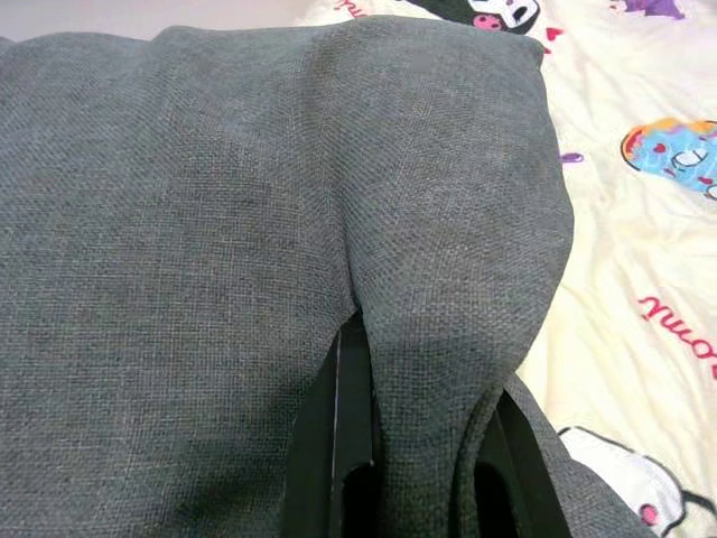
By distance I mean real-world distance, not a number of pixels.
- Distance (pixel (336,96), pixel (271,317)): 6.3 cm
- measured distance pixel (253,426) to pixel (297,331): 2.2 cm
- estimated 3D distance, pixel (77,331) to pixel (457,509): 8.2 cm
- camera range to pixel (383,152): 10.7 cm
- pixel (253,426) z-depth: 9.4 cm
